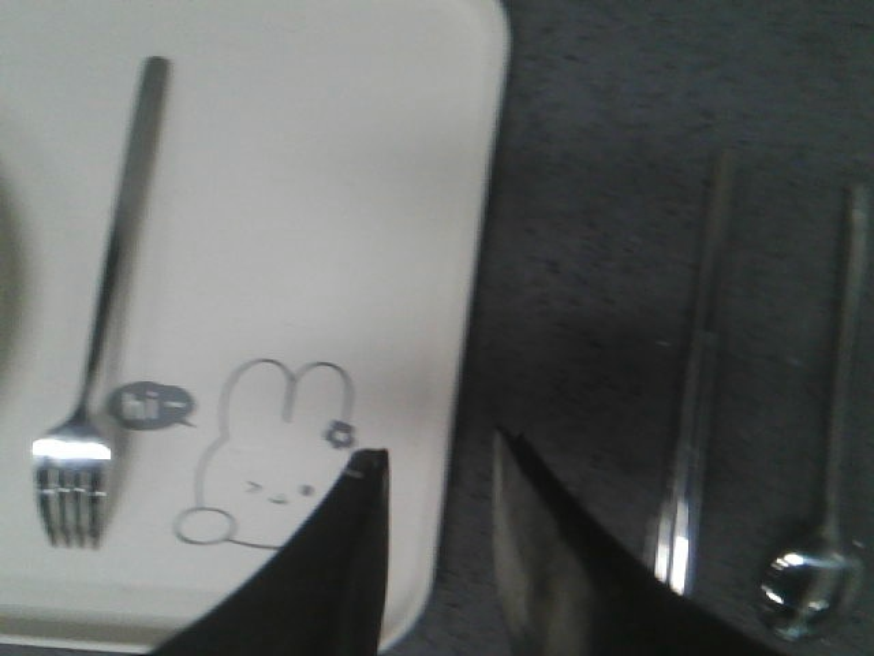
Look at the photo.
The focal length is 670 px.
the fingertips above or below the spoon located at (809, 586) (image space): Above.
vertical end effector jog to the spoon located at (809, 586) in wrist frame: 0.12 m down.
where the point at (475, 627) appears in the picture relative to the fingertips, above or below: Below.
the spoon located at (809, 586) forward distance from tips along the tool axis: 0.11 m.
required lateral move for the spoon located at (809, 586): Right.
